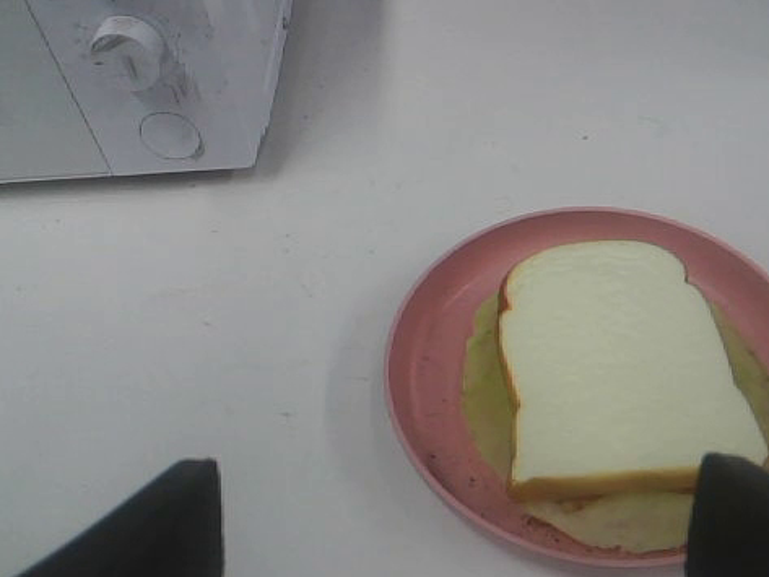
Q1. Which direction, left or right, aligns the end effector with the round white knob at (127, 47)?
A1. left

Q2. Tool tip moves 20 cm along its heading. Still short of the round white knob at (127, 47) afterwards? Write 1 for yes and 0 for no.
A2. 1

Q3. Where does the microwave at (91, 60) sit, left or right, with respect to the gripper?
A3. left

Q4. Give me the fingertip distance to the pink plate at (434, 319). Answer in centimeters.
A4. 32.0 cm

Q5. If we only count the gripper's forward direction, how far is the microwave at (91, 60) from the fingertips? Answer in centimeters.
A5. 38.3 cm

